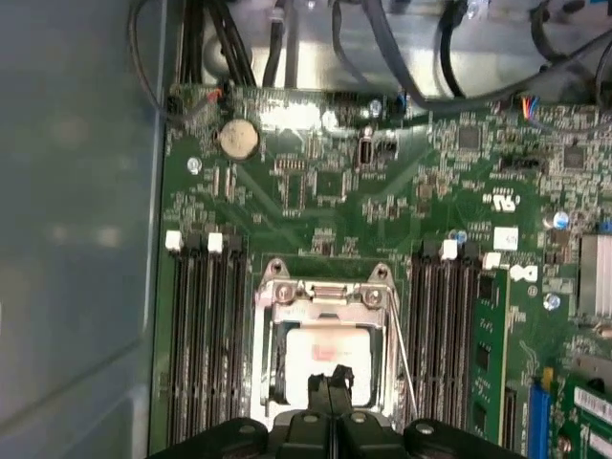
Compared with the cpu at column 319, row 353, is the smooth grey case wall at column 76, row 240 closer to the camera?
yes
